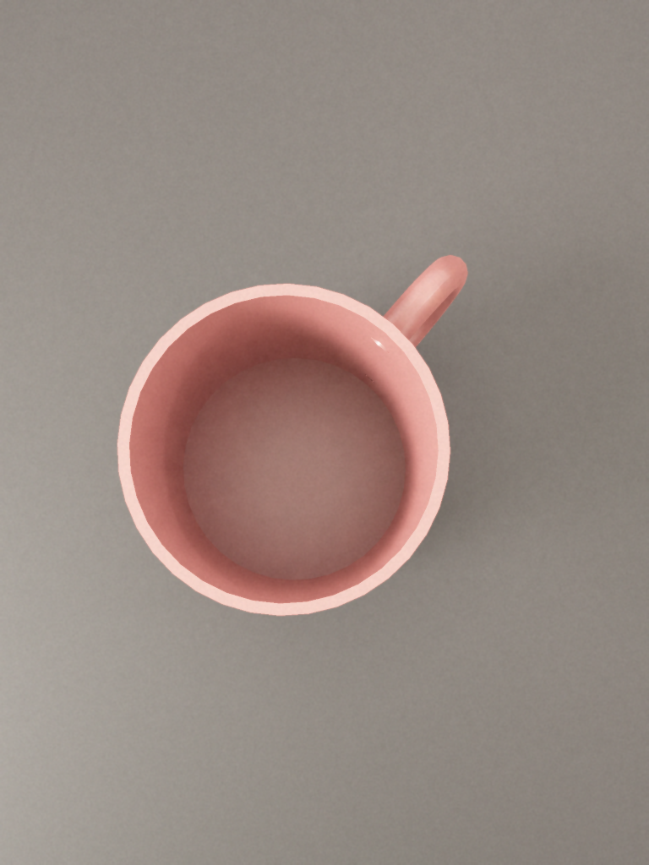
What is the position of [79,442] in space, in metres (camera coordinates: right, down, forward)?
(-0.089, 0.004, 0.394)

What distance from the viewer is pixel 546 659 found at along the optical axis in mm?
388

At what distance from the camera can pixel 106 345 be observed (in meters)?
0.397

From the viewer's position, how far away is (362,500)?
0.388 meters

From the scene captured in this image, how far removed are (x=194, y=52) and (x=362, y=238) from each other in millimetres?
94

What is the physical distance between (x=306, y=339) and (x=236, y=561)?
3.47 inches

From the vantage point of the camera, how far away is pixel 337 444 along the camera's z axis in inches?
15.35

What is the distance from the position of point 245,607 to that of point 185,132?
20.3 cm

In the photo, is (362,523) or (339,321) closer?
(339,321)

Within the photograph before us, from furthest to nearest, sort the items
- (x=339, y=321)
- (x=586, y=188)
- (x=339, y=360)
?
(x=586, y=188) → (x=339, y=360) → (x=339, y=321)

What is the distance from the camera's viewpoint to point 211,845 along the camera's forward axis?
38.3cm

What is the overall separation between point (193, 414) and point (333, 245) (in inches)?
3.22

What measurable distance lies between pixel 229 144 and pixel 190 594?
0.543 feet

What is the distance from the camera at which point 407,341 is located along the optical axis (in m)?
0.282

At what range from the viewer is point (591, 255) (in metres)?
0.400

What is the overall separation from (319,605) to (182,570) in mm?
36

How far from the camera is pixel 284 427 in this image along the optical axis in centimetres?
39.0

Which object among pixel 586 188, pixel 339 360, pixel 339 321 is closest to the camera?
pixel 339 321

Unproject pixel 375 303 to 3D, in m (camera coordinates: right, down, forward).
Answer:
(0.019, -0.047, 0.398)

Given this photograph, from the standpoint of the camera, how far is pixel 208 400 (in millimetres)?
391

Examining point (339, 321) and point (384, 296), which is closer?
point (339, 321)

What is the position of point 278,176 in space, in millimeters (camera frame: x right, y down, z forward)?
(-17, -94, 402)
